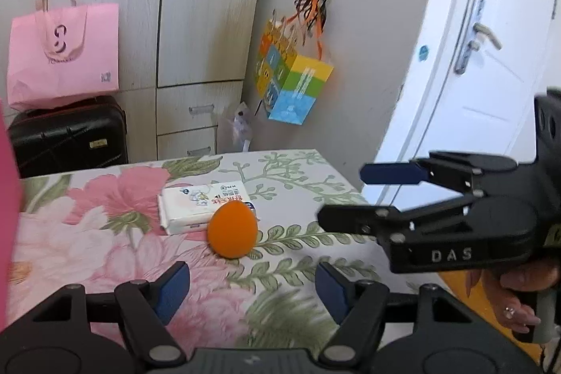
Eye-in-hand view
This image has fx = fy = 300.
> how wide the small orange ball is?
~44 mm
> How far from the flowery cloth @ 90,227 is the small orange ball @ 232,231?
~131 mm
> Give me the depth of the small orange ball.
~223 mm
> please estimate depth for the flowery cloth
~239 mm
